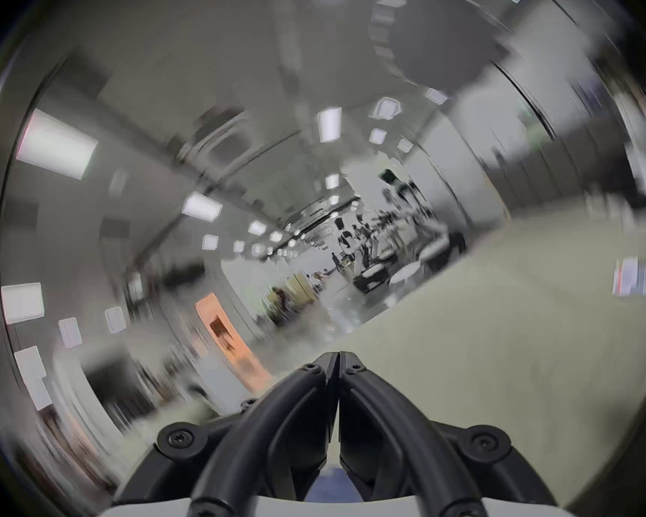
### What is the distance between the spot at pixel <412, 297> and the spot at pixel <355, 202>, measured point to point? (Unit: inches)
328 inches.

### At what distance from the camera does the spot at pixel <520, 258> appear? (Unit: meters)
0.56 meters.

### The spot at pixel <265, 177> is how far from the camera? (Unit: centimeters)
774 centimeters.

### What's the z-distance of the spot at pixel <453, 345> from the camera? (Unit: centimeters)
48 centimeters.

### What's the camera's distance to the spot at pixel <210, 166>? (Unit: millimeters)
3075 millimeters.

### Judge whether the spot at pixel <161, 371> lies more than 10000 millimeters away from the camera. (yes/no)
No.

